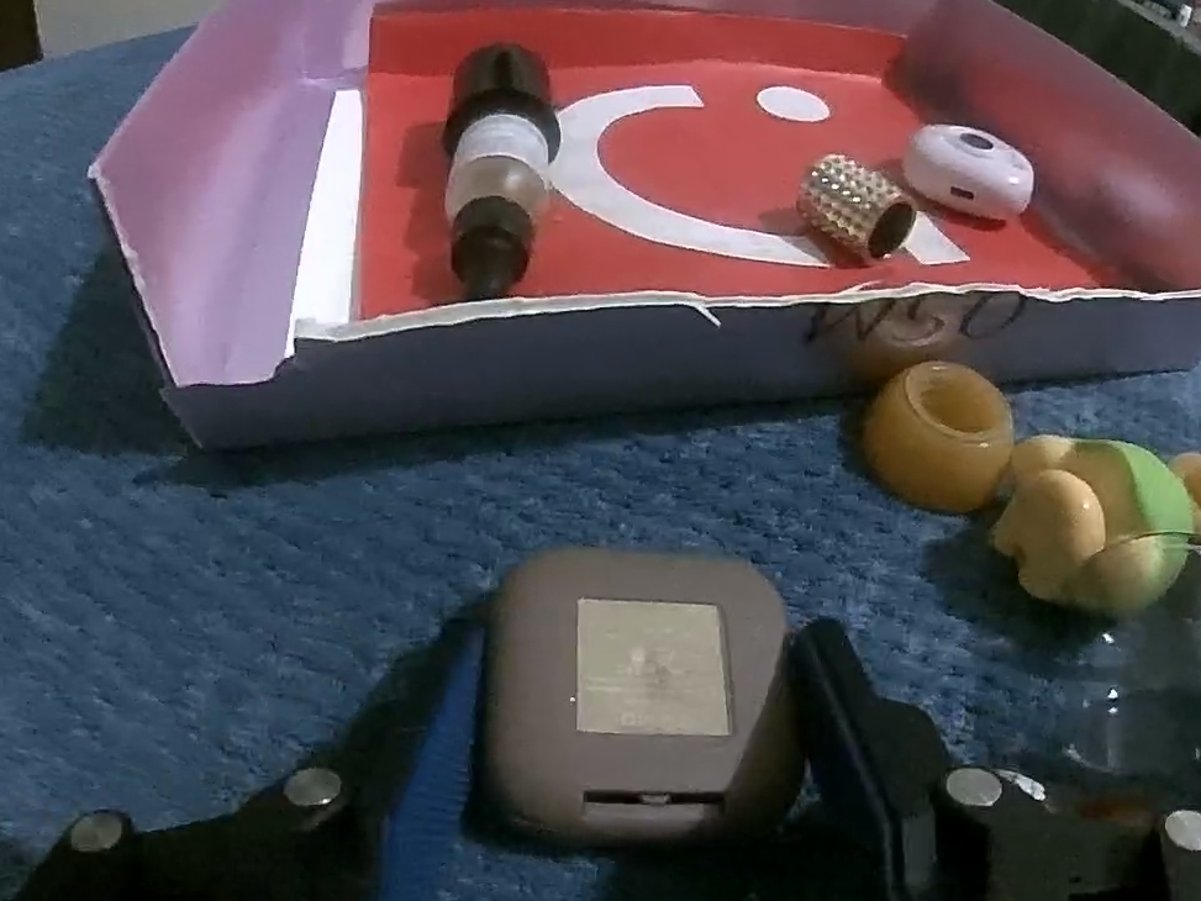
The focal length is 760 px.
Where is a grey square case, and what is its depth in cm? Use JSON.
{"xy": [637, 689], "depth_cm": 10.7}
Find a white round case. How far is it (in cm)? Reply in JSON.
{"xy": [968, 170], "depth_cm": 24.4}
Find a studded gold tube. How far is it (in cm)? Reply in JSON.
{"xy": [858, 211], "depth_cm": 21.3}
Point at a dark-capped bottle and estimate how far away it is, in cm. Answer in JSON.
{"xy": [500, 164], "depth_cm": 19.1}
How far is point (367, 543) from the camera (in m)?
0.138
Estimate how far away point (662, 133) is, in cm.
27.2
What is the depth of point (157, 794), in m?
0.098
